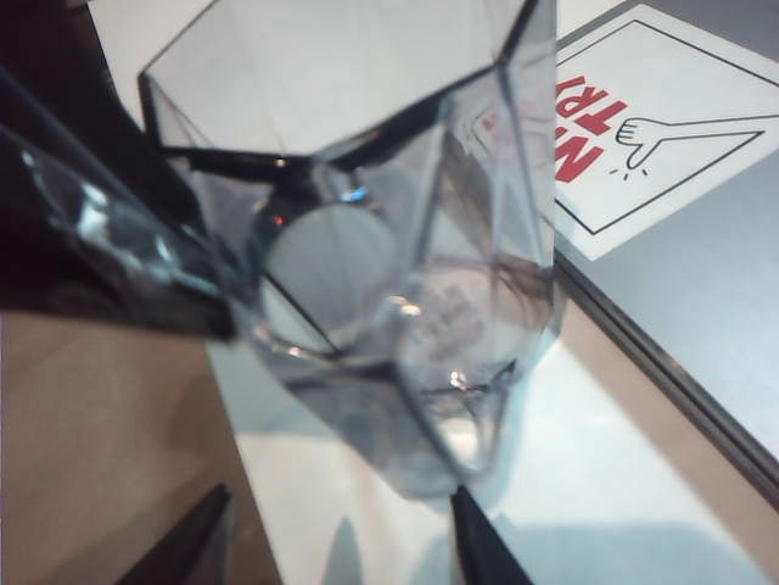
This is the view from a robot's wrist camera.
Measured at the fingertips, my distance to the white sticker at (634,134) is 146 millimetres.
